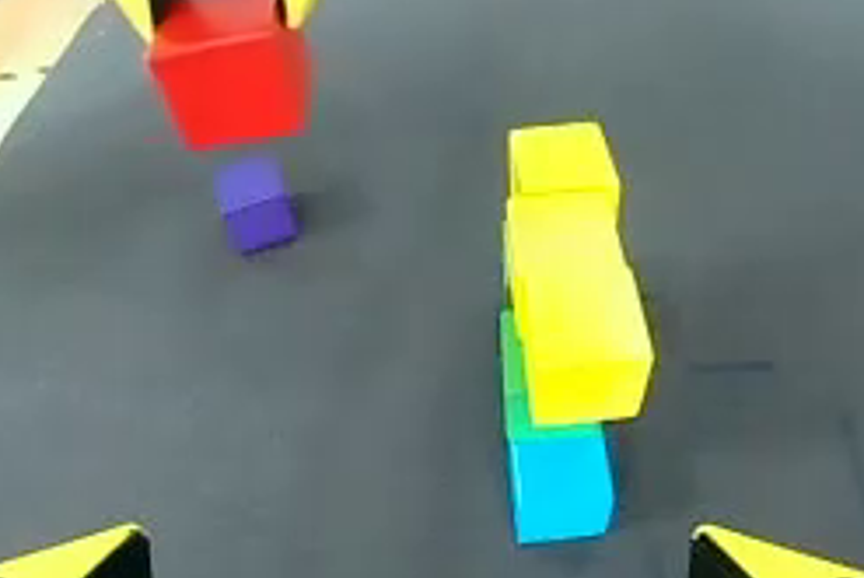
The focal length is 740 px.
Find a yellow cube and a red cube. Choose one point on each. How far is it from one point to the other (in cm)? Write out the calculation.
Yellow cube: pixel (550, 155), depth ≈ 22.8 cm
Red cube: pixel (225, 57), depth ≈ 16.0 cm
Difference across the image ≈ 8.4 cm
Depth difference = 22.8 - 16.0 = 6.8 cm
Total distance = sqrt(difference across the image^2 + depth difference^2) = sqrt(8.4^2 + 6.8^2) = 10.8 cm
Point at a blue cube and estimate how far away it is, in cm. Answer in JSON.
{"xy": [557, 464], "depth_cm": 22.1}
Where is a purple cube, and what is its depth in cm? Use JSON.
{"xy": [257, 208], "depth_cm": 32.2}
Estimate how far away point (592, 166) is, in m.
0.222
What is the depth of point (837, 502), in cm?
23.0
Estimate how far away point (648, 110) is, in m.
0.380
